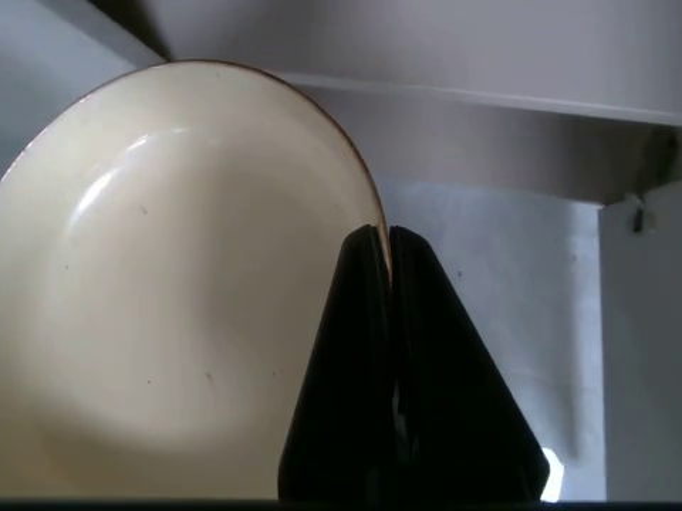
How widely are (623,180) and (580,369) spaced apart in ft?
0.920

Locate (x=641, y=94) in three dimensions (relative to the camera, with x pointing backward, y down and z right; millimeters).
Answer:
(-276, -98, 182)

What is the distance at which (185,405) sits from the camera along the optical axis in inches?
6.82

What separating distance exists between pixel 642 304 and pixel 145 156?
0.457 m

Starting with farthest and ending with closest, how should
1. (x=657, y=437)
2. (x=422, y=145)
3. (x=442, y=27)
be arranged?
(x=422, y=145) > (x=657, y=437) > (x=442, y=27)

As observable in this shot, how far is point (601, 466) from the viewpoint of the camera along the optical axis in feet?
2.148

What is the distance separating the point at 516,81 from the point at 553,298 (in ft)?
1.491

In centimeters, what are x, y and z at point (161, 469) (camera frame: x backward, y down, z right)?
(-16.6, 7.6, -6.4)

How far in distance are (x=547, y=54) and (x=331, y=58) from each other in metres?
0.139

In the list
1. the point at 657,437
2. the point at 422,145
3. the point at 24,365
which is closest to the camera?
the point at 24,365

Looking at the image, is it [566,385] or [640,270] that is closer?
[640,270]

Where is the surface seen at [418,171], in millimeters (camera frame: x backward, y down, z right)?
(-606, -111, 102)

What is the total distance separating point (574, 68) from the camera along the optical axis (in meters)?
0.284

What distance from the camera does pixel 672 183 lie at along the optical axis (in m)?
0.388

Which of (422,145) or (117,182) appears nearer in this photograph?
(117,182)

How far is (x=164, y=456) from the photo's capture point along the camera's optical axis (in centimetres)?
16.8

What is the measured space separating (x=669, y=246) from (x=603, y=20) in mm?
212

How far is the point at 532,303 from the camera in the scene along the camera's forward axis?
669 millimetres

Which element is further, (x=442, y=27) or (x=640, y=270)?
(x=640, y=270)

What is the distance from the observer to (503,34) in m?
0.293

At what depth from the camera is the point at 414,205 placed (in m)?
0.700

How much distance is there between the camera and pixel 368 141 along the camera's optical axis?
0.619 meters

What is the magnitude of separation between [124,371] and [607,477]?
0.567 meters
